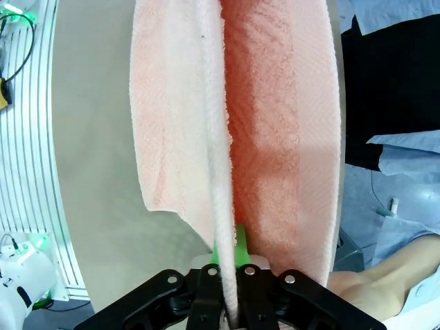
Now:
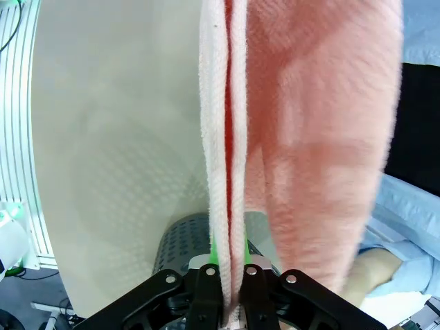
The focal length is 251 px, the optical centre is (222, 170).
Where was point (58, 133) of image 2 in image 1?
[85, 159]
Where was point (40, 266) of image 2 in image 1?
[69, 297]
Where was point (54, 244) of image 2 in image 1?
[86, 277]
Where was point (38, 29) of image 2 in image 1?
[55, 48]
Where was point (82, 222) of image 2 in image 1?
[116, 253]
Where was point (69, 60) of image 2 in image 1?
[93, 80]
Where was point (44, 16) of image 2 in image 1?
[61, 34]
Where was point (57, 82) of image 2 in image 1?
[81, 104]
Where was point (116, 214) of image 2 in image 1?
[154, 243]
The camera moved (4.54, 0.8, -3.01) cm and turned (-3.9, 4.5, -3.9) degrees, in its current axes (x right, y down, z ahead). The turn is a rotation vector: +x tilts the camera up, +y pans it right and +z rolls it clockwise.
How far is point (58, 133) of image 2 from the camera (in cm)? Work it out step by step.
Match in image 1: (85, 159)
Lens distortion: too large to triangulate
Depth by eye ≈ 42.8 cm
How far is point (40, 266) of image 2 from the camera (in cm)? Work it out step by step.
Match in image 1: (69, 297)
Lens distortion: too large to triangulate
Depth by eye ≈ 62.4 cm
